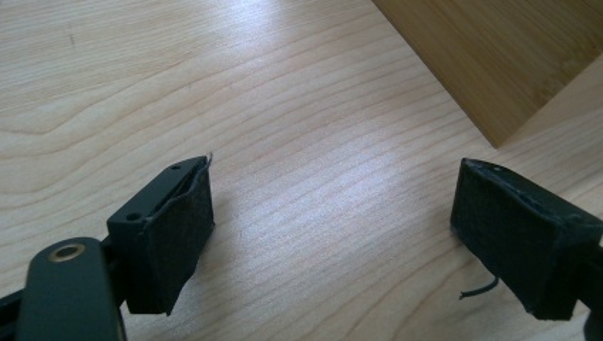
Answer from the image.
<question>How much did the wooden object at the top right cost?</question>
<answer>I can't tell from the photo.</answer>
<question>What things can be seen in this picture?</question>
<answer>A pale wood-grain surface, a darker wooden object in the top right corner, and the two black fingers of a gripper.</answer>
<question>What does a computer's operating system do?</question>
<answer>It manages the computer's hardware and lets other programs run on it.</answer>
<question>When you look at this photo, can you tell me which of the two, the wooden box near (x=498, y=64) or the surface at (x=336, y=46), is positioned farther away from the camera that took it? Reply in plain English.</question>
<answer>The surface at (x=336, y=46), I'd say.</answer>
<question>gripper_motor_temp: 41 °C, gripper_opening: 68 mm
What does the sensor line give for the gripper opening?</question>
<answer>The gripper opening is given as 68 mm.</answer>
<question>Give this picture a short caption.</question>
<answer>Open gripper above a wood-grain surface</answer>
